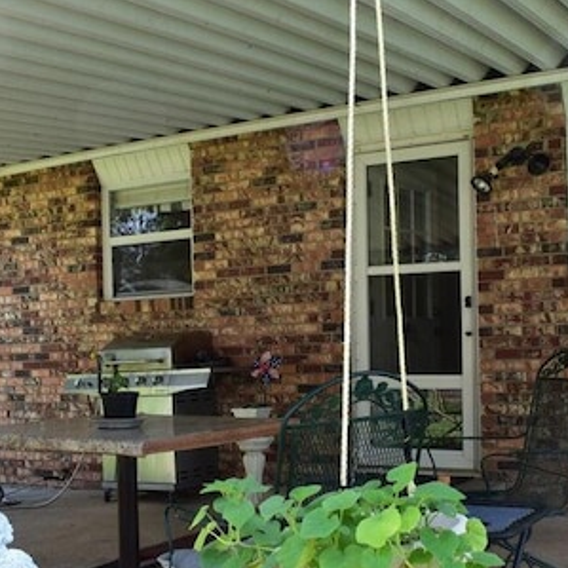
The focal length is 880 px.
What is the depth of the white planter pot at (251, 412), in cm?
604.9
